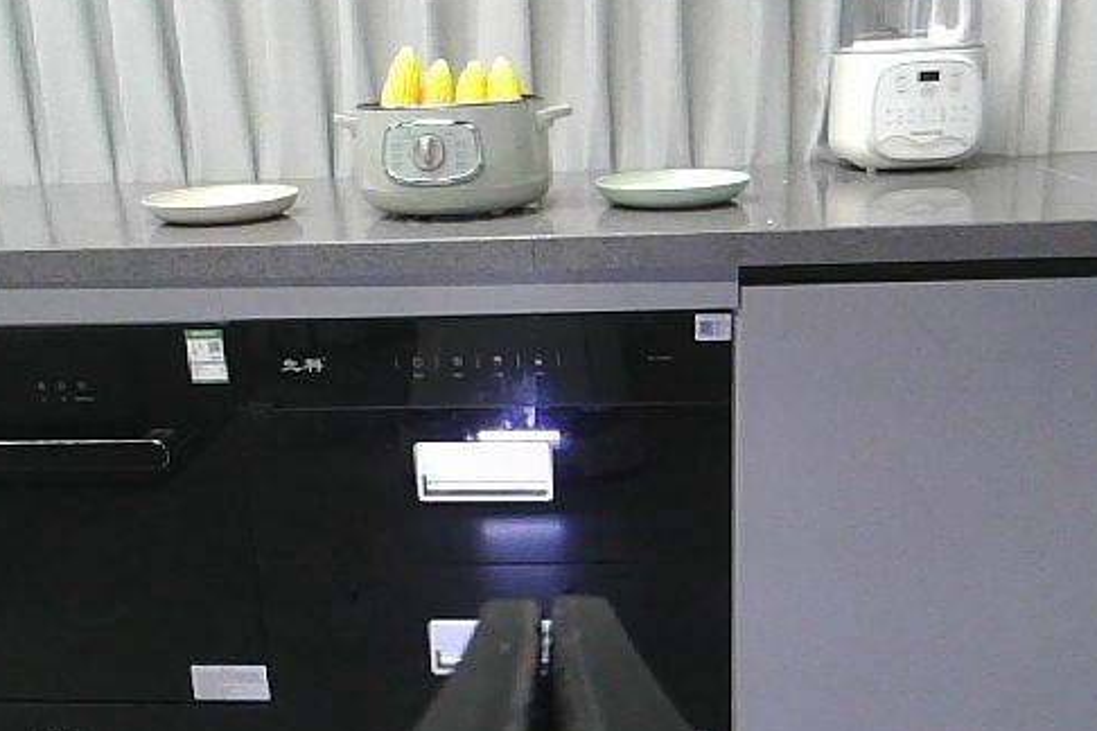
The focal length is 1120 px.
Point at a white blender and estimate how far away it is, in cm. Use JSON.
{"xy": [906, 75], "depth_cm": 153.2}
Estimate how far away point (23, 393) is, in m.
1.334
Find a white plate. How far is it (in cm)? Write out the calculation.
Position in the image: (244, 201)
Opposite edges: (148, 208), (294, 200)
Span in the image = √((294 - 148)² + (208 - 200)²) = 146 px
Real span ≈ 17.7 cm
Distance = focal length · real span / span in the image = 1120 · 17.7 / 146 = 135.8 cm
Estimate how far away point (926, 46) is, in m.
1.538
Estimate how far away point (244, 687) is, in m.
1.445
